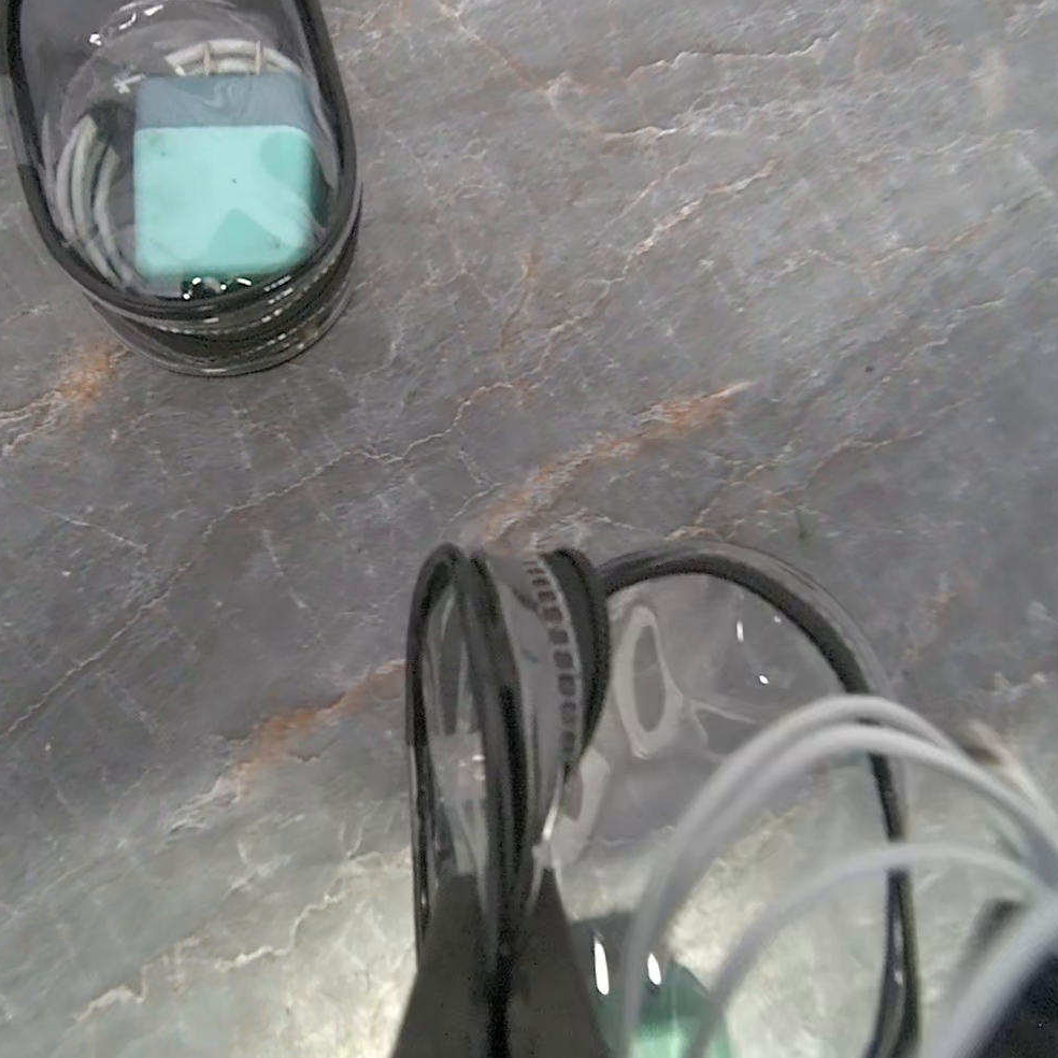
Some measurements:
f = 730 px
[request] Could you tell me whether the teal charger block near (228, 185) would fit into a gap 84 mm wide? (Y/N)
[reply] Y
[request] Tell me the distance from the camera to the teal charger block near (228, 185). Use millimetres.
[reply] 169
